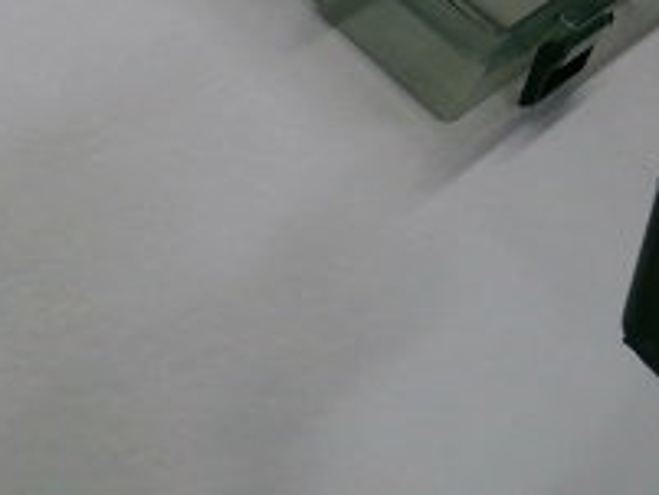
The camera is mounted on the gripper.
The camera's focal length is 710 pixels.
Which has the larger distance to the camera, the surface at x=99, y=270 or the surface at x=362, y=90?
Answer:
the surface at x=362, y=90
